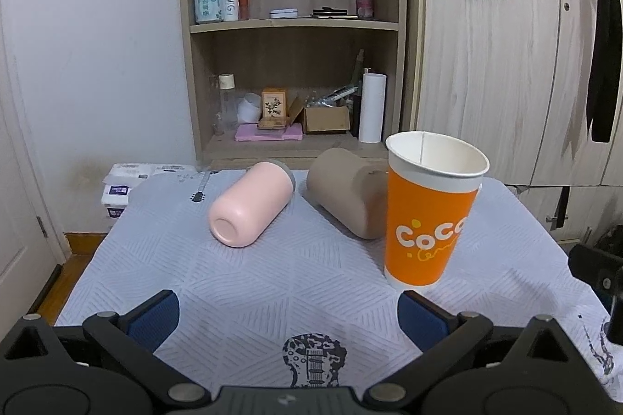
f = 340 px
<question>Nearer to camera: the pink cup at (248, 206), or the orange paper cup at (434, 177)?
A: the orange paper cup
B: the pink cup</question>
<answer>A</answer>
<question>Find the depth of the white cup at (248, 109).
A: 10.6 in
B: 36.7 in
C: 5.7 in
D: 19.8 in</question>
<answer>B</answer>
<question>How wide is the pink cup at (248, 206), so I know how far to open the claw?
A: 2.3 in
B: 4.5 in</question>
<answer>A</answer>
